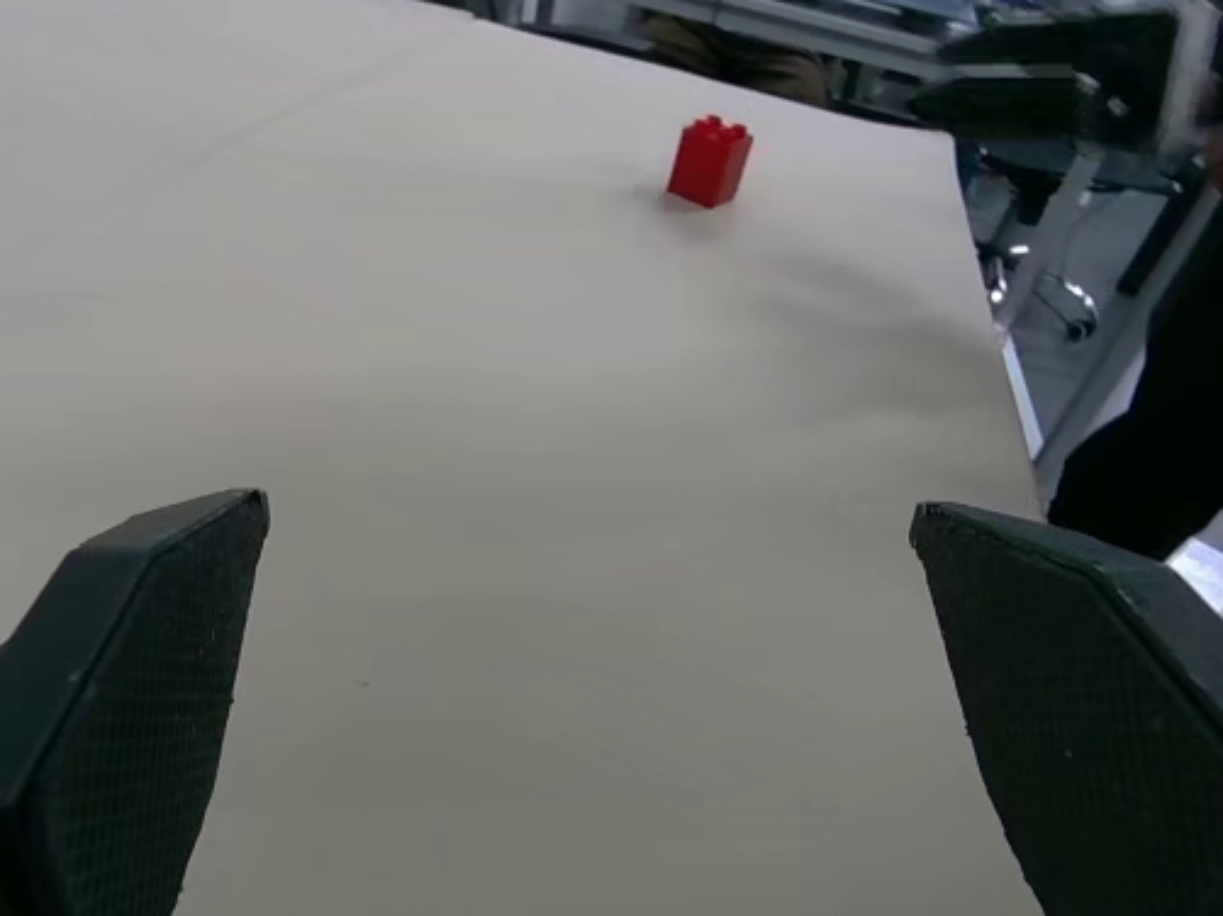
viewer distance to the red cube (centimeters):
53.3
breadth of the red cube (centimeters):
3.9
